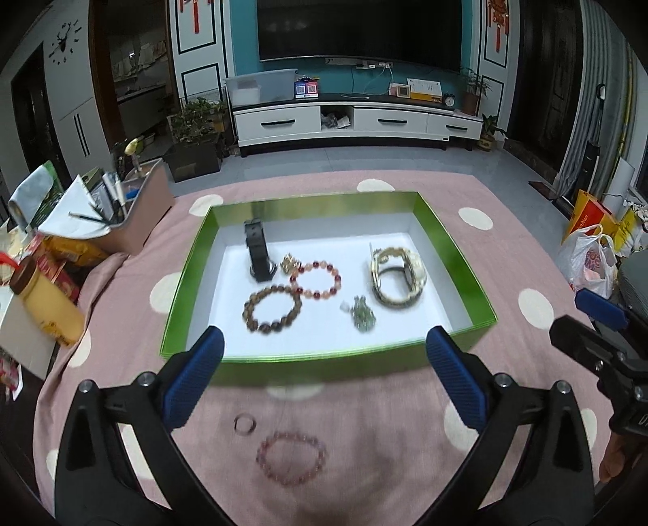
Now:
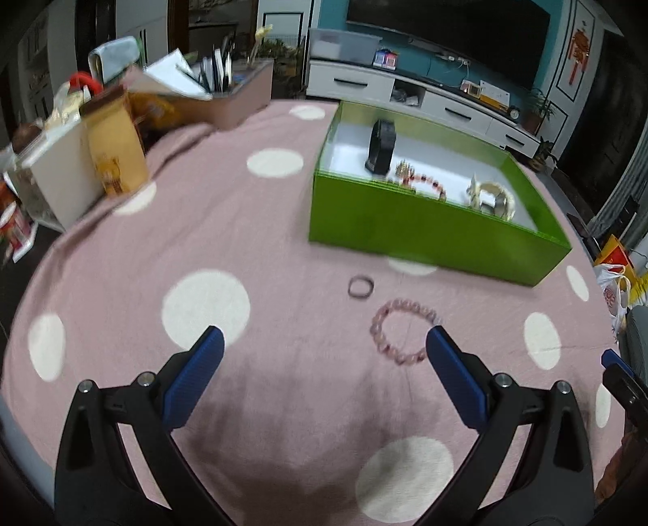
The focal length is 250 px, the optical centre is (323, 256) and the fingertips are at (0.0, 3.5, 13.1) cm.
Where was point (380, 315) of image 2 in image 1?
[262, 448]
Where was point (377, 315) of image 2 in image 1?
[260, 448]
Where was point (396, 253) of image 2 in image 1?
[275, 382]
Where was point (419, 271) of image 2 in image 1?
[303, 393]
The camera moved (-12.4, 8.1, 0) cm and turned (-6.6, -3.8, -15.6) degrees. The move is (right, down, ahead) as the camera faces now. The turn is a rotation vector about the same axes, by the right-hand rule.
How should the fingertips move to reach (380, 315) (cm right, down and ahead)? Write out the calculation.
Match in image 1: (262, 448)
Lens distortion: too large to triangulate
Depth by eye: about 18.3 cm
Right of the camera: about 4.3 cm
Down from the camera: about 4.5 cm
From the fingertips = (right, down, depth) - fingertips = (4.3, 4.5, 18.3) - (0.0, 3.5, 13.1) = (4.3, 1.0, 5.2) cm
Between the fingers? no
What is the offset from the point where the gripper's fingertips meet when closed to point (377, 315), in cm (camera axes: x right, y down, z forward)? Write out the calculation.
Match in image 1: (260, 448)
Lens distortion: too large to triangulate
Depth by eye: about 18.3 cm
Right of the camera: about 4.1 cm
Down from the camera: about 4.5 cm
From the fingertips = (right, down, depth) - fingertips = (4.1, 4.5, 18.3) - (0.0, 3.5, 13.1) = (4.1, 1.0, 5.2) cm
Between the fingers? no
